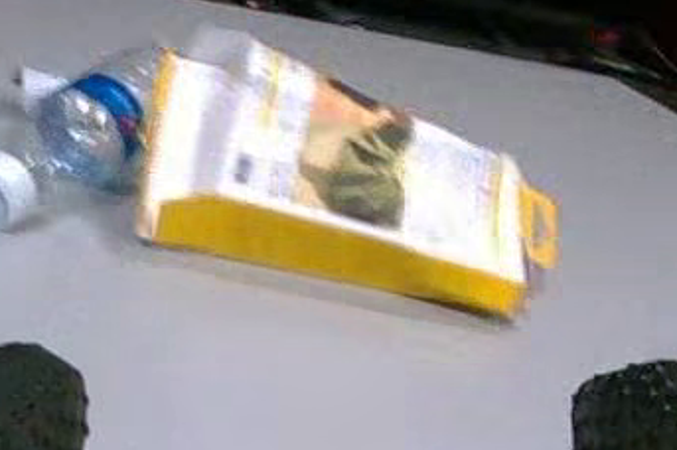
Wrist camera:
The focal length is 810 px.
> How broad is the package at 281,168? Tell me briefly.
The package at 281,168: about 89 mm.
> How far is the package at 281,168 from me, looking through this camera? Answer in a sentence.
The camera is 361 mm from the package at 281,168.
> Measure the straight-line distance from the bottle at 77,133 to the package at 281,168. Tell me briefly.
About 98 mm, straight-line.
